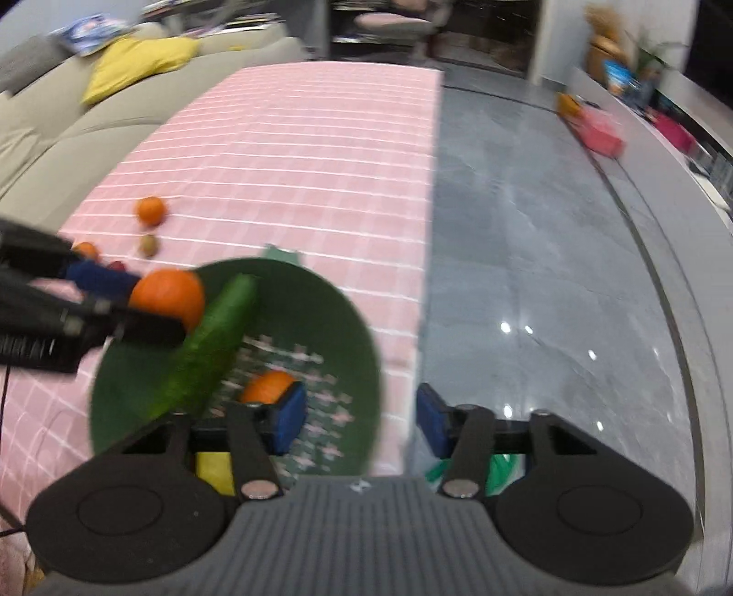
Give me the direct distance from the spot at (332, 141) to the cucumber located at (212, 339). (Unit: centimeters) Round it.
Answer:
40 centimeters.
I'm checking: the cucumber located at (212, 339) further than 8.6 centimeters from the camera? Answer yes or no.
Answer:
Yes.
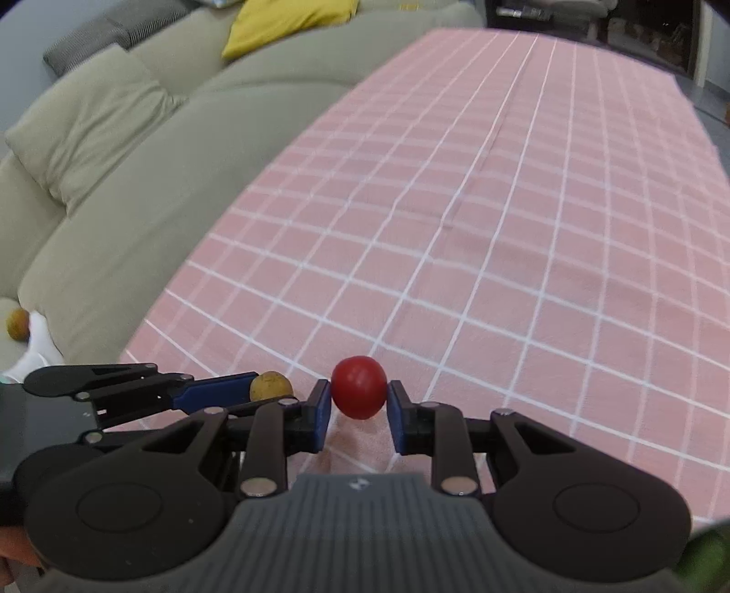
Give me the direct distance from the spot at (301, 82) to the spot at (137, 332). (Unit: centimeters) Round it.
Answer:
57 centimeters.
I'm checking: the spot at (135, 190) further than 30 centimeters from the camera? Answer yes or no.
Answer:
Yes.
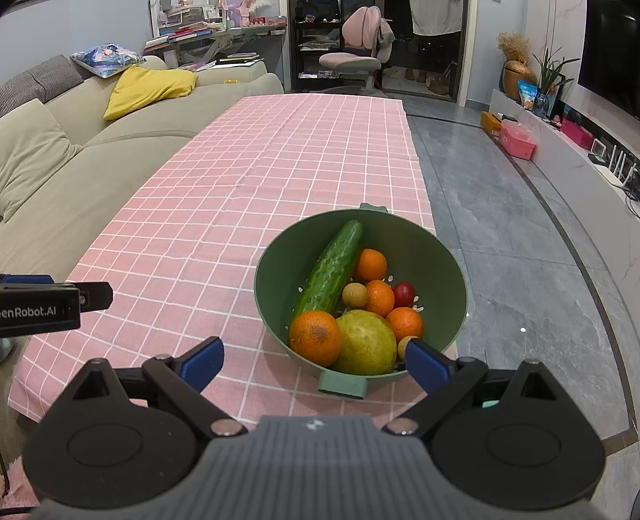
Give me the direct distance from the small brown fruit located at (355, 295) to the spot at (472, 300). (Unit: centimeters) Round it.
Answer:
72 centimeters.
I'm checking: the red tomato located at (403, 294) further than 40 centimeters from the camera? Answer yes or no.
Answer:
No.
